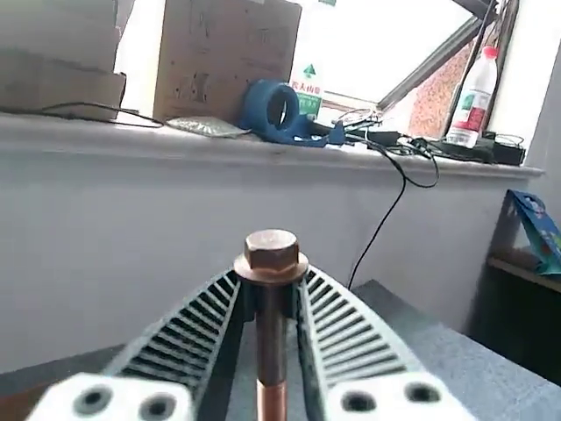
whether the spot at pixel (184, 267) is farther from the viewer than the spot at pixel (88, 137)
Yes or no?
yes
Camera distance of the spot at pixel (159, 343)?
about 0.086 m
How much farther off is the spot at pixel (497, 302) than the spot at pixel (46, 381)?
about 0.857 m
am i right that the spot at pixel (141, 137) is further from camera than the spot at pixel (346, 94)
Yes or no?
no
